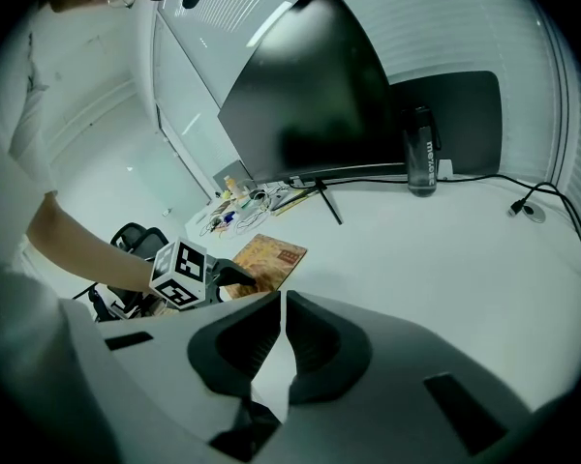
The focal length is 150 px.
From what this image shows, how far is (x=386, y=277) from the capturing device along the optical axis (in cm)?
21.1

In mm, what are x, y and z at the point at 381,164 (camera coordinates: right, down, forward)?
(173, -125, 236)

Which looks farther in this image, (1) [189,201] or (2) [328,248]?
(1) [189,201]

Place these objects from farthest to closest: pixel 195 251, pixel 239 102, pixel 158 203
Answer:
pixel 158 203, pixel 239 102, pixel 195 251

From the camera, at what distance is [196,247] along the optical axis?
0.695ft

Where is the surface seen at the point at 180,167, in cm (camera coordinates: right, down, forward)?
(-204.4, -117.8, 216.9)

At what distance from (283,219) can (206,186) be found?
2.275 metres

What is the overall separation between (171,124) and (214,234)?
178.0cm

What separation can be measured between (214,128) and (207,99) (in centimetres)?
20.9

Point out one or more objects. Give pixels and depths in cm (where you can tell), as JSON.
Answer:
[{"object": "water bottle", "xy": [421, 161]}, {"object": "dark curved monitor", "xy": [333, 94], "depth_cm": 19.4}]

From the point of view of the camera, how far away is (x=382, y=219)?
0.302 metres

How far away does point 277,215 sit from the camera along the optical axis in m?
0.553

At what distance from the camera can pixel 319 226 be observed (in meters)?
0.391

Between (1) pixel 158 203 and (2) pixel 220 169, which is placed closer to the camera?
(2) pixel 220 169

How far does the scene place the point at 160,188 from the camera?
2.056 metres

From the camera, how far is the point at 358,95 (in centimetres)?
17.2

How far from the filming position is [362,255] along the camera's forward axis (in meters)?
0.265

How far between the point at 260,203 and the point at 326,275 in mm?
531
